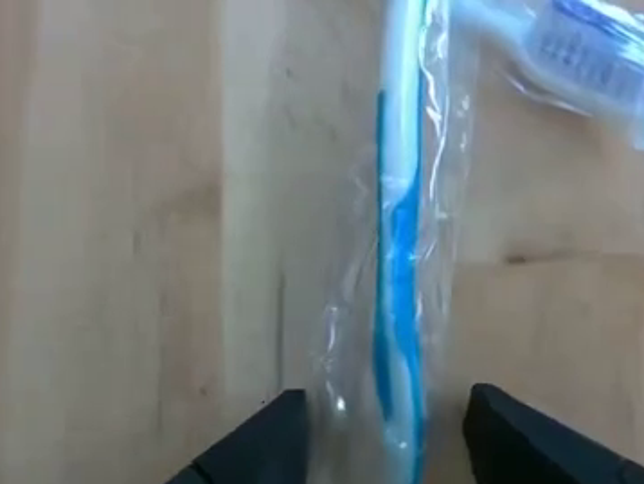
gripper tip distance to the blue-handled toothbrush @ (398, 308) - 3.1 cm.
